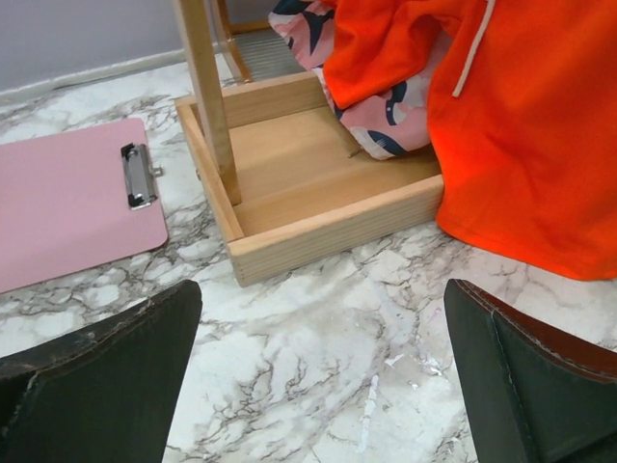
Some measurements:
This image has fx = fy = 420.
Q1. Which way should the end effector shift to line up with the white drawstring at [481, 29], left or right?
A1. Right, judging by the image.

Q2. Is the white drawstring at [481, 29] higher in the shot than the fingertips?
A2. Yes.

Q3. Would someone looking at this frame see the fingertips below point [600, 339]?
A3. No.

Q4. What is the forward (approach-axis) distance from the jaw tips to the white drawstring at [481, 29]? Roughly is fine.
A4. Roughly 33 cm.

